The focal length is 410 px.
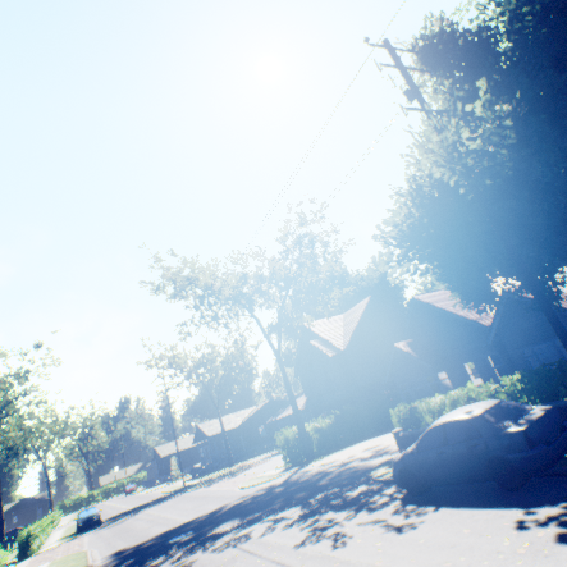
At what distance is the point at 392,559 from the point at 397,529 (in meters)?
1.65

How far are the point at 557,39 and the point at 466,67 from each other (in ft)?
12.8

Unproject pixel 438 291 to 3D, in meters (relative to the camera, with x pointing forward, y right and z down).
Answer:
(30.96, 11.58, 0.41)

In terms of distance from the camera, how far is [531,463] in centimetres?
910

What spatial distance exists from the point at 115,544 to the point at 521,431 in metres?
22.5

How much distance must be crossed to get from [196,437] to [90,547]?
45.0m

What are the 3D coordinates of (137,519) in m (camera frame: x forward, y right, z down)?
(32.50, -10.78, 17.10)

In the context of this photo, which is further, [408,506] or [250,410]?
[250,410]

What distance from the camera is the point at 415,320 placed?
30.6m

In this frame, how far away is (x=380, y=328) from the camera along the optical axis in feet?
136

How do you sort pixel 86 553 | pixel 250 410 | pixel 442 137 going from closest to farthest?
1. pixel 442 137
2. pixel 86 553
3. pixel 250 410

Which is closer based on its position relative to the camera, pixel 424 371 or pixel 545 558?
pixel 545 558

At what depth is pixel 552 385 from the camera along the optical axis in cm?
1305

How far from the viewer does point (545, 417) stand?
31.6 feet

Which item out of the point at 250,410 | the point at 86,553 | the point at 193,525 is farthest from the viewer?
the point at 250,410

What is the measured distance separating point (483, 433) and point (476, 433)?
170 mm

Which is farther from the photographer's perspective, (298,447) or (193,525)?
(298,447)

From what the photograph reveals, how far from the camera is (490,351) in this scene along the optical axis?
84.2 ft

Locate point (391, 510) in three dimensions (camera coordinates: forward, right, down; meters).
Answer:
(11.41, 2.78, 5.77)

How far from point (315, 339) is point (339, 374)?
432 cm

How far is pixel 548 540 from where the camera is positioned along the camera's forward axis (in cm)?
679

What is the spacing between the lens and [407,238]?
1489 cm

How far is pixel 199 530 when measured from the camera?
1853cm
